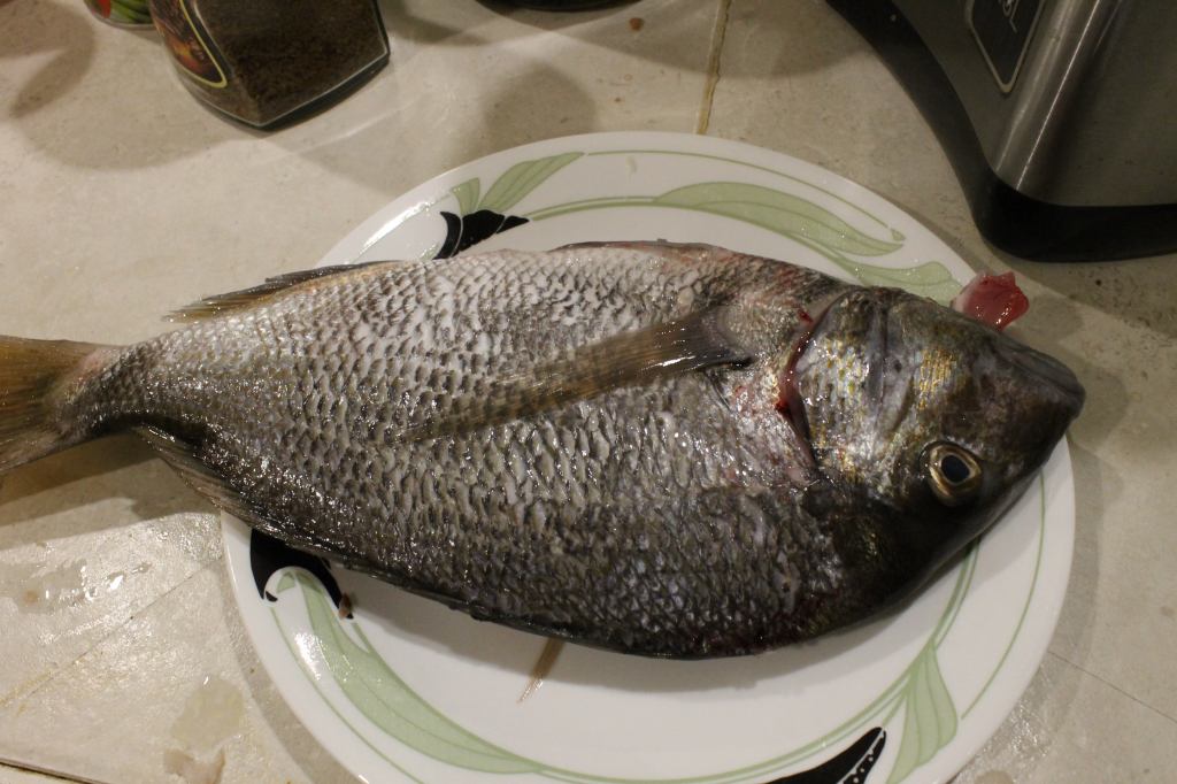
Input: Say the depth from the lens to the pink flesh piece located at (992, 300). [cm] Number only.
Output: 35.0
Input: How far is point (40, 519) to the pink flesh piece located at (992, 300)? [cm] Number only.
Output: 33.5
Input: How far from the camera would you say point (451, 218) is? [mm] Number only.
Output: 409
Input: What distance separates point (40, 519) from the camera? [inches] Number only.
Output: 16.0
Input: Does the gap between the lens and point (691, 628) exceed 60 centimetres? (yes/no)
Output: no
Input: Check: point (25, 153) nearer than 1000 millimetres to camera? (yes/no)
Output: yes
